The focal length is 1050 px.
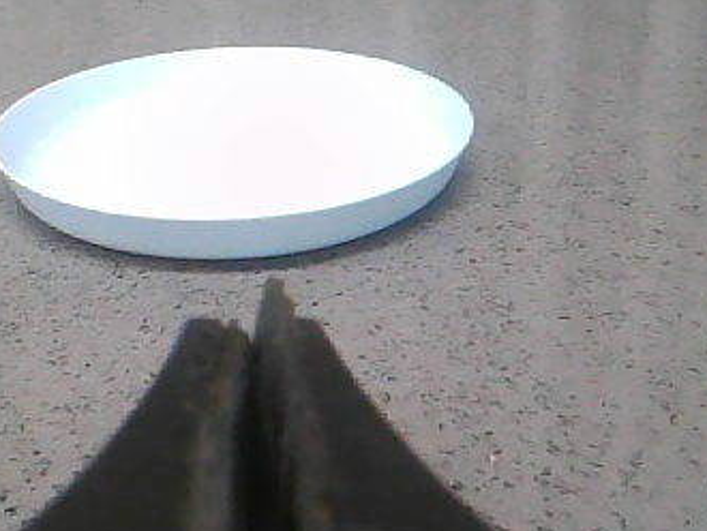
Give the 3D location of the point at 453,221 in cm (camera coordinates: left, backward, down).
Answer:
(-3.5, -37.2, -1.6)

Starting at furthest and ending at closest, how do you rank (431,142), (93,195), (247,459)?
(431,142), (93,195), (247,459)

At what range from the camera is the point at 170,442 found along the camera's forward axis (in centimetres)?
8.7

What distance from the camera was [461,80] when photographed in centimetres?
51.2

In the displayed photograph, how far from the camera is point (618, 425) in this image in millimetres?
269

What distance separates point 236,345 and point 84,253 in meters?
0.253

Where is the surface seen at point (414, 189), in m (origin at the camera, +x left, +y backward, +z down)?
(-0.020, -0.353, -0.025)

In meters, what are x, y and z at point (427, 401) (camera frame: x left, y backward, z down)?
(-0.019, -0.277, 0.034)

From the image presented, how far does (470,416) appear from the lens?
0.272 meters

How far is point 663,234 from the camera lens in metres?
0.360

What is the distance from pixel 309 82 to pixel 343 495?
0.412 meters

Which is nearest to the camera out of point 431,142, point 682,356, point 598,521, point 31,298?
point 598,521

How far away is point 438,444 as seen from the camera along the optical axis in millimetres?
261

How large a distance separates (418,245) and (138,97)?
17.5cm

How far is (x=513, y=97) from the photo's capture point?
1.603 feet

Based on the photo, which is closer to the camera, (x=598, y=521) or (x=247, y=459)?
(x=247, y=459)

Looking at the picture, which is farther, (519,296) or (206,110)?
(206,110)

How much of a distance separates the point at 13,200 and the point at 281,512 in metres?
0.325

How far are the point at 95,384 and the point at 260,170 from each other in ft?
0.487

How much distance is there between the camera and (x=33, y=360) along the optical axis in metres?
0.291

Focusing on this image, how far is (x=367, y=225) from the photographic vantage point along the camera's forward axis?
0.351 metres

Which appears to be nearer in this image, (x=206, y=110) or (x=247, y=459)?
(x=247, y=459)

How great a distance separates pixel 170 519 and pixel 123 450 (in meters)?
0.013
